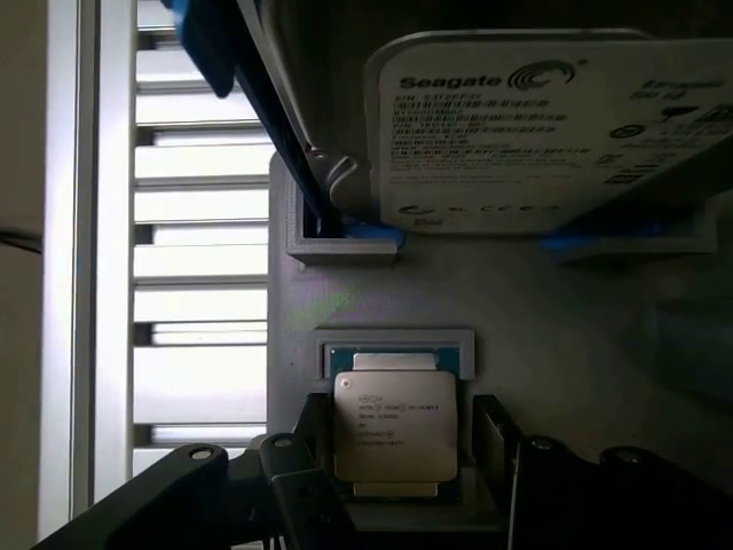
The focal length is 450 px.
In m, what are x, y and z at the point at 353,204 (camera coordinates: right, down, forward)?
(-0.003, -0.020, 0.120)

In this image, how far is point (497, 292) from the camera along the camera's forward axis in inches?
6.55

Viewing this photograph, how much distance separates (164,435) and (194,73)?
5.70 inches

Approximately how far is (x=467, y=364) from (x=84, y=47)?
0.651ft

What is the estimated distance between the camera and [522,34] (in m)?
0.048

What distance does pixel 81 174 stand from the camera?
0.180 m

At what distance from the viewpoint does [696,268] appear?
0.538 feet

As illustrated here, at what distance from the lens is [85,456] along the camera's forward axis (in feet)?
0.570

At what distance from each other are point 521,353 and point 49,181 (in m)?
0.195

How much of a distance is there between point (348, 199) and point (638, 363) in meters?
0.125

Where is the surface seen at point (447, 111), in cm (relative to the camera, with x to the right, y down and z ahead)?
(1.2, -2.5, 6.6)

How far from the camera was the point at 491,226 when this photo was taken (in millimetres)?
146

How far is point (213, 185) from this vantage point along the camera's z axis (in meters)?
0.178

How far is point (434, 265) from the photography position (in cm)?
16.8

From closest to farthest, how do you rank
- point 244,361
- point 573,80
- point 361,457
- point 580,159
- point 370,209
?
1. point 573,80
2. point 580,159
3. point 370,209
4. point 361,457
5. point 244,361

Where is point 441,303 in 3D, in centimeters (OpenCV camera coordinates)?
(2.8, 0.8, 16.7)

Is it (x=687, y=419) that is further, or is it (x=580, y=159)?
(x=687, y=419)

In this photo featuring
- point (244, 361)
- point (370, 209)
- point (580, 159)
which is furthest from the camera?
point (244, 361)

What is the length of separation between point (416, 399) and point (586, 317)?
7.1 cm

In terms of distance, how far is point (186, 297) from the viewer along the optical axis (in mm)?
176

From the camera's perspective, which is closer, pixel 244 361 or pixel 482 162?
pixel 482 162

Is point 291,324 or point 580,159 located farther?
point 291,324

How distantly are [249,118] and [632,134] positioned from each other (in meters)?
0.143
